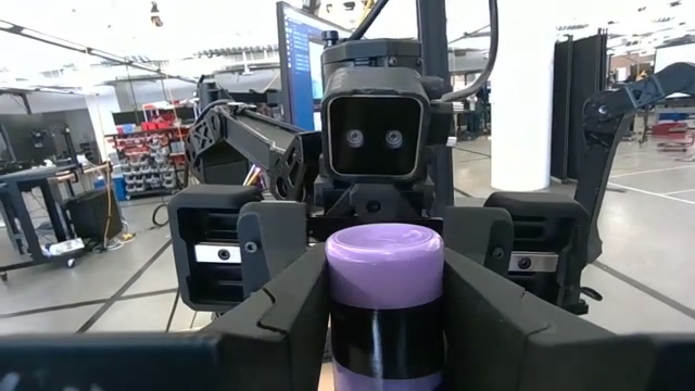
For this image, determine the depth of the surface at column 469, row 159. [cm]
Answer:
about 525.5 centimetres
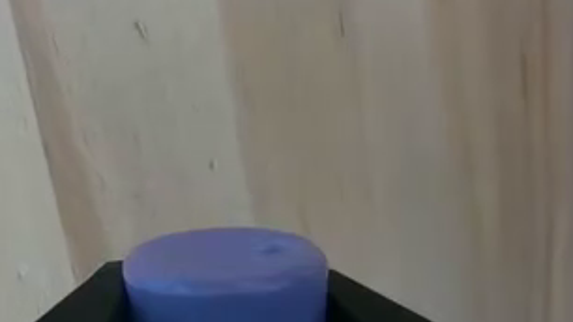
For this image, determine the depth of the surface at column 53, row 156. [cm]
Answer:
about 13.8 centimetres
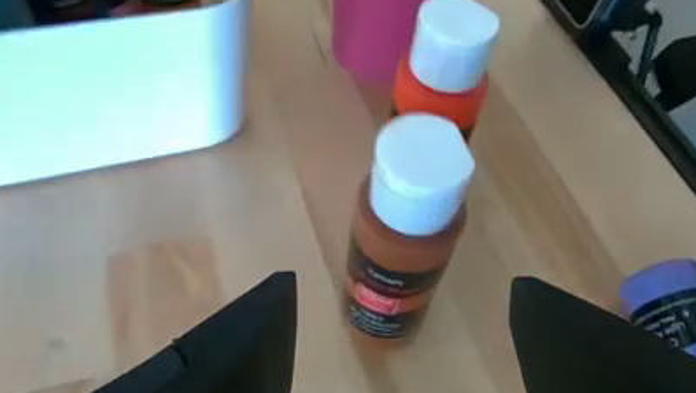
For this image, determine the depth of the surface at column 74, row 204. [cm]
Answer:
about 24.5 centimetres
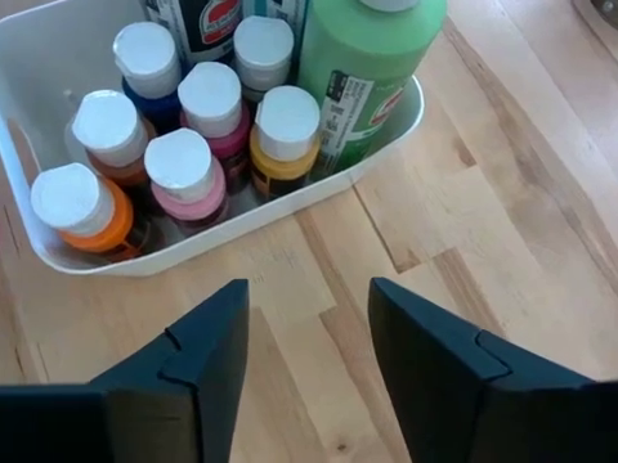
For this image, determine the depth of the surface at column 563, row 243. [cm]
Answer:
about 29.0 centimetres
